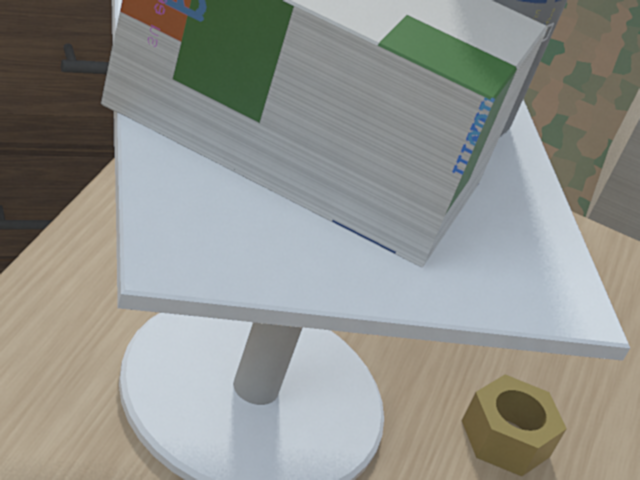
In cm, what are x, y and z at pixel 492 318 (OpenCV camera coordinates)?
(5.6, 2.6, 42.1)

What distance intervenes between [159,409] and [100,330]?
0.057m

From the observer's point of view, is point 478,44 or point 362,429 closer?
point 478,44

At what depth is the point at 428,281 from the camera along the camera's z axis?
426 millimetres

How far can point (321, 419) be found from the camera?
1.851 ft

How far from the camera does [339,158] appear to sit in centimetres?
42.1

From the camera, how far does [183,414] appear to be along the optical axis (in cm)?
54.5

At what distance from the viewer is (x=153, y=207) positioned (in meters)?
0.417

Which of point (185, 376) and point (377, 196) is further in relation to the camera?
point (185, 376)

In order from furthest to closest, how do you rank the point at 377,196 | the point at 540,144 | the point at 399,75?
the point at 540,144 > the point at 377,196 > the point at 399,75

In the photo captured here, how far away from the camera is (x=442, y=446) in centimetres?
58.3

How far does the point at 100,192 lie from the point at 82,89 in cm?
54.3

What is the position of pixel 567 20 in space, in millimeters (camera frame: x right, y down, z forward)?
(546, -485, 2835)

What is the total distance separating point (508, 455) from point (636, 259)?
207 millimetres

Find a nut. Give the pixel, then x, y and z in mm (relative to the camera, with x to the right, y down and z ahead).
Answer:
(520, 412), at (94, 81, 602)

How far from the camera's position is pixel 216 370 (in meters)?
0.570

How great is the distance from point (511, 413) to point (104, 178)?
0.239 m

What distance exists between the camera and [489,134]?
0.424 meters
